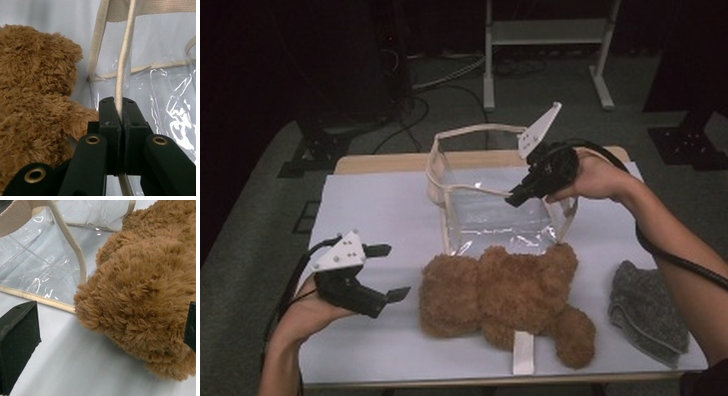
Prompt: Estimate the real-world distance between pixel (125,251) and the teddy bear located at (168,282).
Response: 6.0 cm

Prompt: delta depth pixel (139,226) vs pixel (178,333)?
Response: 9.4 cm

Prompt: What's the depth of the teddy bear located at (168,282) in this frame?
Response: 14.2 cm

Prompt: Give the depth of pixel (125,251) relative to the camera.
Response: 18.1 cm

